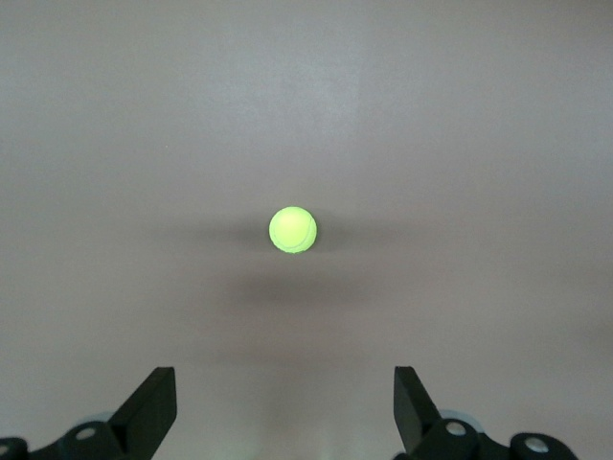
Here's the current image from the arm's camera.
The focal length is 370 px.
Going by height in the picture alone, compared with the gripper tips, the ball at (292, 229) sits higher.
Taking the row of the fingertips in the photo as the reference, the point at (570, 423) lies below it.
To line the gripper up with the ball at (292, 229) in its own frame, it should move 1.1 centimeters to the left and 4.1 centimeters up.
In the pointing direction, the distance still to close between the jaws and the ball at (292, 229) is 30.7 centimeters.
